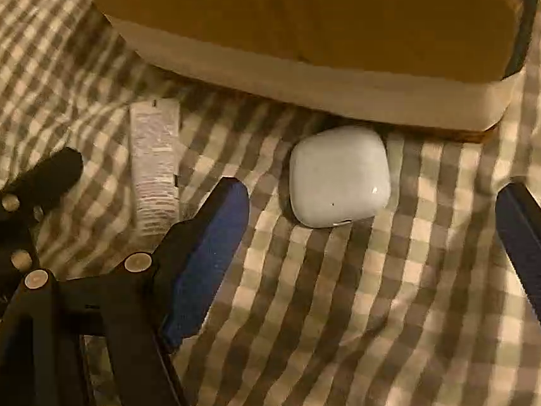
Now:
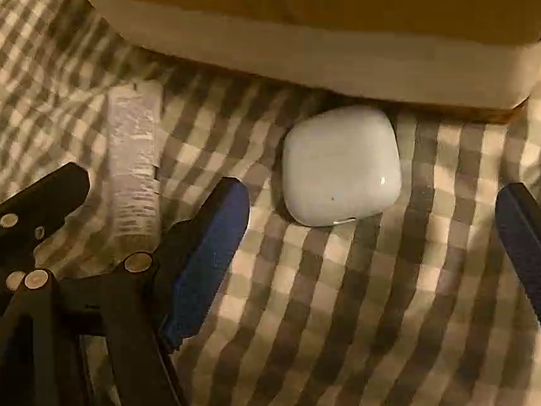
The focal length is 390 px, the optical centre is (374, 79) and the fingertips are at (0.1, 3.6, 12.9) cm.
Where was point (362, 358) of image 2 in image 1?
[355, 340]
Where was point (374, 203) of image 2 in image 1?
[367, 208]
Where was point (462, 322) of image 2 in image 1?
[440, 309]
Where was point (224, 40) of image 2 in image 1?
[237, 68]
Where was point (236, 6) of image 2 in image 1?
[250, 43]
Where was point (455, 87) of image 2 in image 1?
[435, 114]
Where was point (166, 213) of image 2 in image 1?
[183, 215]
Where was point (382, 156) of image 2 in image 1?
[374, 169]
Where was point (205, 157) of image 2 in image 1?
[219, 168]
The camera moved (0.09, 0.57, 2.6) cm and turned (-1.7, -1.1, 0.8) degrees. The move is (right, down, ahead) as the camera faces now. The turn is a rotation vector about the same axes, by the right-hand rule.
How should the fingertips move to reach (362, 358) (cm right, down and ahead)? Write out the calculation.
Same point in image 1: (355, 340)
Lens distortion: too large to triangulate
Estimated depth ~ 11.2 cm
Right of the camera ~ -0.4 cm
Down from the camera ~ 9.8 cm
From the fingertips = (right, down, depth) - fingertips = (-0.4, 9.8, 11.2) - (0.1, 3.6, 12.9) = (-0.5, 6.2, -1.7) cm
If I closed now, would that point be between the fingertips? no
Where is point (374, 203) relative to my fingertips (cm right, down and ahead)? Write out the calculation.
Same point in image 1: (367, 208)
Lens distortion: small
Without the rotation = (367, 208) rotated by (1.7, 1.1, -0.8) degrees = (376, 195)
Parallax in y = 195 - 203 = -8 px, too small to triangulate
Estimated depth ~ 13.0 cm
Right of the camera ~ 0.0 cm
Down from the camera ~ 4.3 cm
From the fingertips = (right, down, depth) - fingertips = (0.0, 4.3, 13.0) - (0.1, 3.6, 12.9) = (-0.1, 0.7, 0.1) cm
If I closed now, would that point be between the fingertips? yes
